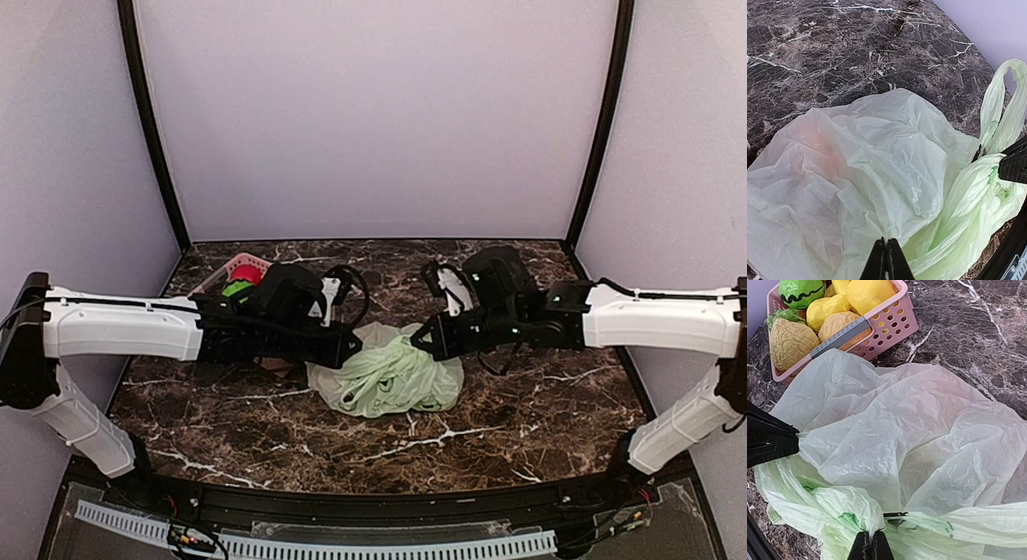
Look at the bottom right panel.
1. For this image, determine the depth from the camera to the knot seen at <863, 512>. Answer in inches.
4.0
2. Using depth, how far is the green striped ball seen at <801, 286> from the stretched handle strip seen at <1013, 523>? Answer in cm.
39.9
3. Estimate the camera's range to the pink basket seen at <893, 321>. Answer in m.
0.283
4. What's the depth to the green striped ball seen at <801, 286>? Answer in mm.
308
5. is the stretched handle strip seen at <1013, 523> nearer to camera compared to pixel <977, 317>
Yes
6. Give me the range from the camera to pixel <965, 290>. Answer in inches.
12.3
